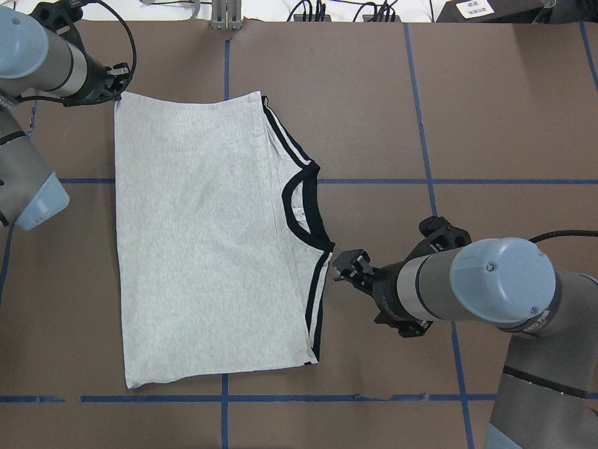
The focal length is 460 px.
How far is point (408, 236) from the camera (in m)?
0.860
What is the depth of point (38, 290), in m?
0.820
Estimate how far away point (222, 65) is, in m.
0.997
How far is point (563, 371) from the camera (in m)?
0.438
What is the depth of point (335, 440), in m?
0.736
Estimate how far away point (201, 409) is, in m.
0.750
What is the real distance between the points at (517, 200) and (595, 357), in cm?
52.7
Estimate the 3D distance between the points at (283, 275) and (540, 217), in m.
0.511
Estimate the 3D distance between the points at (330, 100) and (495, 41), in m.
0.413
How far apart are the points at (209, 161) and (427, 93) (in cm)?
49.3
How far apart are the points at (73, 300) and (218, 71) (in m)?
0.560
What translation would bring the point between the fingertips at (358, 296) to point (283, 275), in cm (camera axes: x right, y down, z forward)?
-10.7, -2.5, 10.3
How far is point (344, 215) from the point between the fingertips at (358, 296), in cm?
20.5
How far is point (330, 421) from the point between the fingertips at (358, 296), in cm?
21.0
